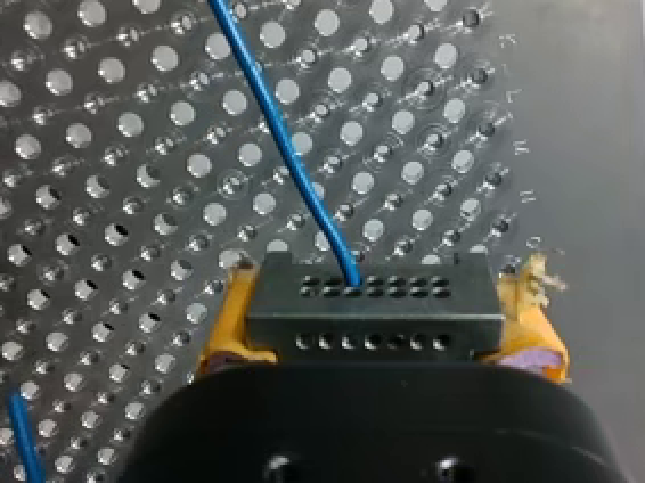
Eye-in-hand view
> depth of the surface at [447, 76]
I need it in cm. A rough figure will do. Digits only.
25
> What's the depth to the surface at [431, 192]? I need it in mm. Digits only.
269
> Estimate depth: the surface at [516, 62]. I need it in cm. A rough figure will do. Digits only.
25
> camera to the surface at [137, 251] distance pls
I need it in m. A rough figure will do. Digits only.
0.28
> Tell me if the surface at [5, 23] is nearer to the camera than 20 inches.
yes
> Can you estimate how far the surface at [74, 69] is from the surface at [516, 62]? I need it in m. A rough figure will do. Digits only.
0.16
